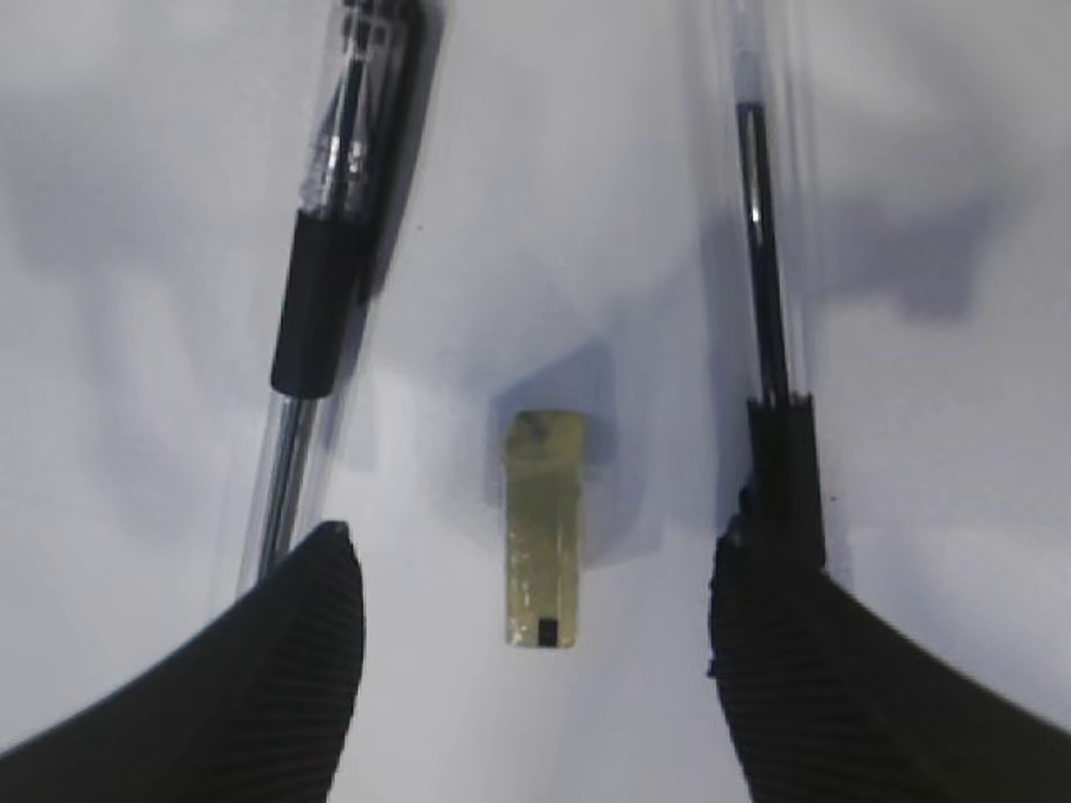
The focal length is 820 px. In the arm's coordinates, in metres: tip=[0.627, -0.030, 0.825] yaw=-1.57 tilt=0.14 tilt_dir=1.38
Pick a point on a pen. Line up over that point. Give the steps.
Pen: at (327, 285)
Spot straight below the gripper: (533, 528)
Gap right in the picture ≈ -0.035 m
Gap up in the picture ≈ 0.032 m
Picture right, in the arm's axes = (cos(yaw), sin(yaw)) = (cos(-1.57), sin(-1.57)) = (0.001, -1.000)
Picture up, in the arm's axes = (-sin(yaw), cos(yaw)) = (1.000, 0.001)
Move = gap right × picture right + gap up × picture up = -0.035 × (0.001, -1.000) + 0.032 × (1.000, 0.001) = (0.032, 0.035) m
New position = tip + move = (0.627, -0.030) + (0.032, 0.035) = (0.659, 0.005) m
Distance to move = √(0.032² + 0.035²) = 0.047 m
Lined up before moving (within 0.02 m)? 0.047 ≥ 0.02, so no
